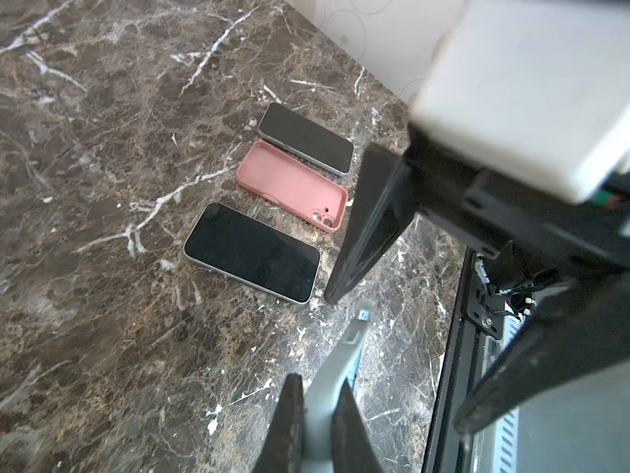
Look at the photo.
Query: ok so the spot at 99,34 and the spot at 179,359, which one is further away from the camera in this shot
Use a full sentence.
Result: Of the spot at 99,34 and the spot at 179,359, the one with the larger depth is the spot at 99,34.
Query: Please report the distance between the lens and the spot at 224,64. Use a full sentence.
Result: Measured from the camera, the spot at 224,64 is 40.7 cm away.
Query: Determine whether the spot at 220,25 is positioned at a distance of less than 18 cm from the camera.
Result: No.
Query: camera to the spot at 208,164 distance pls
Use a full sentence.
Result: From where the picture was taken, the spot at 208,164 is about 33.3 cm away.
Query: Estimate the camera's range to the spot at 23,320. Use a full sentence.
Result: Relative to the camera, the spot at 23,320 sits at a depth of 21.5 cm.
